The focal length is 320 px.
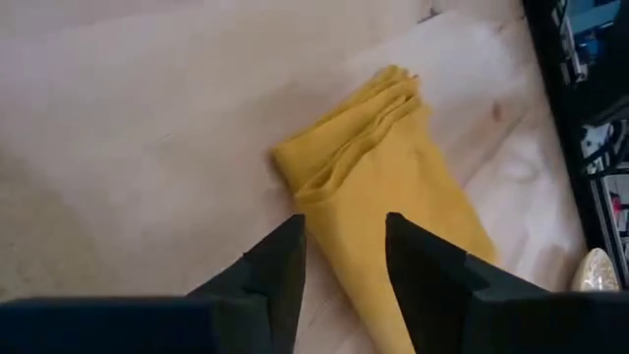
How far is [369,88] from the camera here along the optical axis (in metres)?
0.175

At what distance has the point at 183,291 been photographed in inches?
4.32

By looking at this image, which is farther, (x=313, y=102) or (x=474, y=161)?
(x=474, y=161)

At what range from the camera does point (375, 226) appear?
151mm

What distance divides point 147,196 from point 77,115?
3.2cm

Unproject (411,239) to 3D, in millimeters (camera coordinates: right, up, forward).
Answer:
(26, -16, 82)

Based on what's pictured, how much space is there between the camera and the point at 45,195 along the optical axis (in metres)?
0.088

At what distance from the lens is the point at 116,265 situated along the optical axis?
98 millimetres

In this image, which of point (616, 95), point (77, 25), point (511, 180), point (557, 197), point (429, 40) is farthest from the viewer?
point (557, 197)

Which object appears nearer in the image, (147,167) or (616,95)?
(147,167)

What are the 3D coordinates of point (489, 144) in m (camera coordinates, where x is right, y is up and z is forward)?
(0.155, 0.028, 0.274)

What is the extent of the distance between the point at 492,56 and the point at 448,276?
0.980ft

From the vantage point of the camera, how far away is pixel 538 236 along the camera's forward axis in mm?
329

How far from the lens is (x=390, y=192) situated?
6.37 inches

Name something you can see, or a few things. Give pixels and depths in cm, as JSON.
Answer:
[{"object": "folded napkin", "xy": [393, 166], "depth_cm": 16.5}]

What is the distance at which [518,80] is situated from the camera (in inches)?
12.89

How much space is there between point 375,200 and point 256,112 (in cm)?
6.9

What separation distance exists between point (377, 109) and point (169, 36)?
0.105 metres
